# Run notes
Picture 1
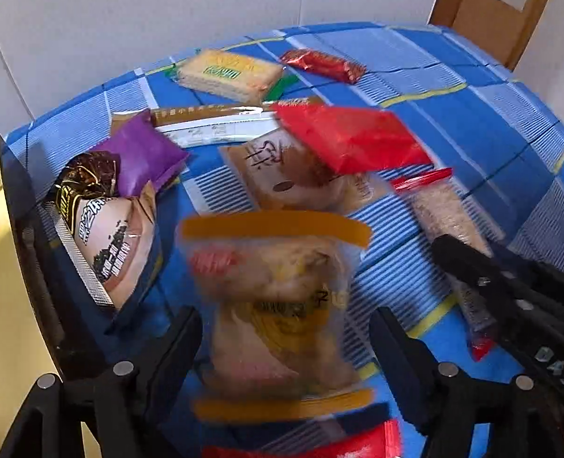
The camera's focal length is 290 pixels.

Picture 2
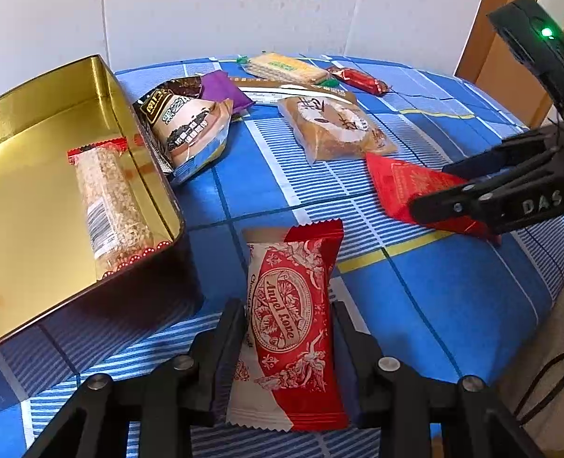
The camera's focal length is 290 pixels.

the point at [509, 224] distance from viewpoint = 11.0 centimeters
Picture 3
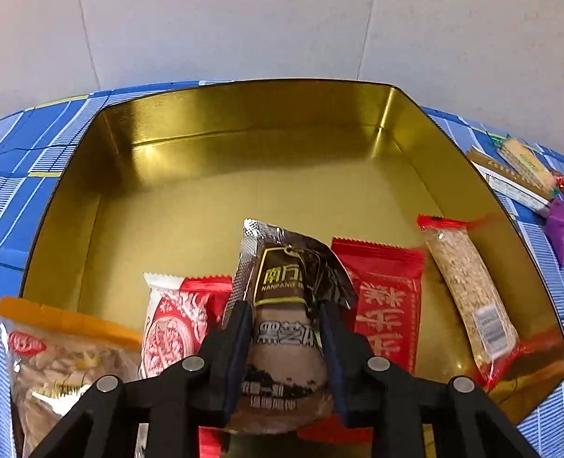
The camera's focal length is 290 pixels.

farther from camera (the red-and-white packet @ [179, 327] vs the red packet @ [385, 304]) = the red packet
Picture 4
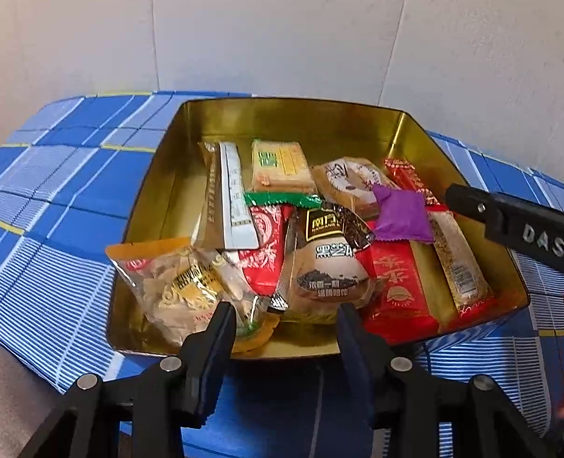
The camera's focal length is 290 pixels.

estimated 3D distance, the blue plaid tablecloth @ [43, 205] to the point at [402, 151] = 43.1 centimeters
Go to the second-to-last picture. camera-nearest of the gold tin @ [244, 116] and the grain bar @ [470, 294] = the grain bar
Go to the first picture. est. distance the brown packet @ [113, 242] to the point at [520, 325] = 17.4 centimeters
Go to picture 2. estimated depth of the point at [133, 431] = 8.5 centimeters
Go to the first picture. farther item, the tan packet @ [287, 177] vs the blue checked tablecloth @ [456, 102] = the blue checked tablecloth
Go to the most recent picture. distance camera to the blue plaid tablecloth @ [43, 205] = 23.5 centimeters
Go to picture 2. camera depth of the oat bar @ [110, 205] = 11.7 centimeters
